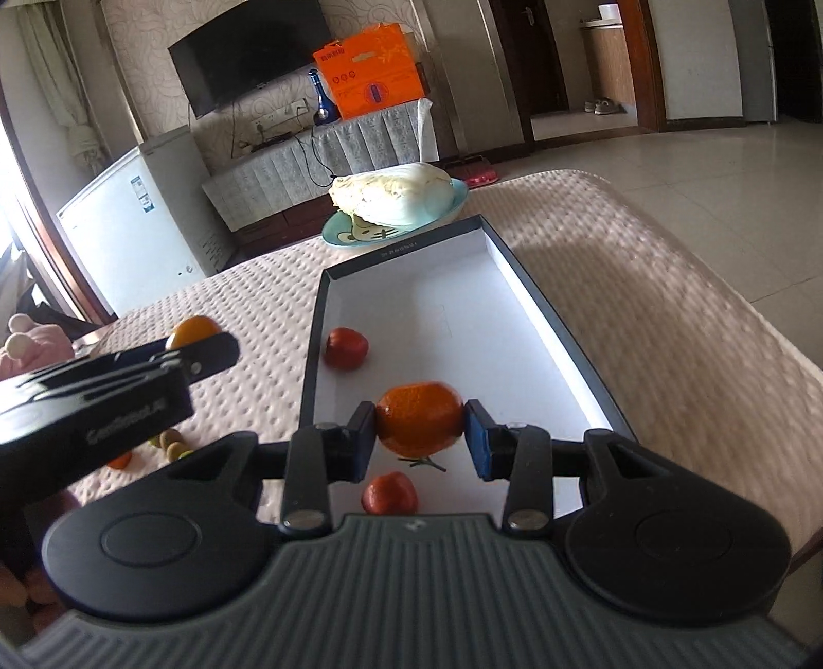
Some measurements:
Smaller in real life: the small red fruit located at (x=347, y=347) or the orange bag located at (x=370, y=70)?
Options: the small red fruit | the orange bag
the small red fruit
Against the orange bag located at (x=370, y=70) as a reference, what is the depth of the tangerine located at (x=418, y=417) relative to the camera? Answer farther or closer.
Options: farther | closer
closer
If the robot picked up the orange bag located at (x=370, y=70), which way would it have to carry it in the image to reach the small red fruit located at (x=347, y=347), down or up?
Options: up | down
down
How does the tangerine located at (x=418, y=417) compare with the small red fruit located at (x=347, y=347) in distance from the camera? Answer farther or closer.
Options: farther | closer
closer
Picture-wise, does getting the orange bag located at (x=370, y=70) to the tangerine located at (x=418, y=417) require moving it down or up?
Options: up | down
down
